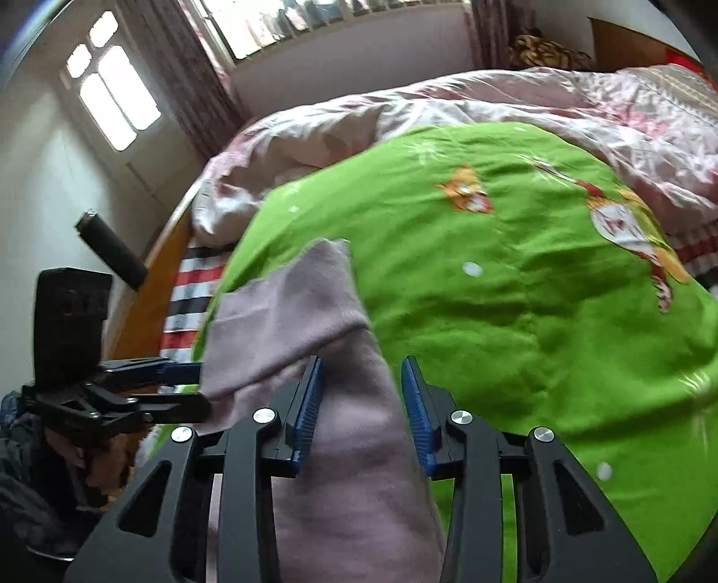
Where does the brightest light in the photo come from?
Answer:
The brightest light comes through the windows at the top left and top of the photo.
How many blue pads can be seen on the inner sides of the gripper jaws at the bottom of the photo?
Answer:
There are two blue pads, one on each jaw.
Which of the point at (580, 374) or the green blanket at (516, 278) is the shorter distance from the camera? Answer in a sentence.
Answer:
It looks like the point at (580, 374) is nearer.
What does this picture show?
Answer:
A gripper's jaws are around a greyish-purple garment lying on a bright green cartoon-patterned cloth on a bed, with another gripper at the left and windows in the background.
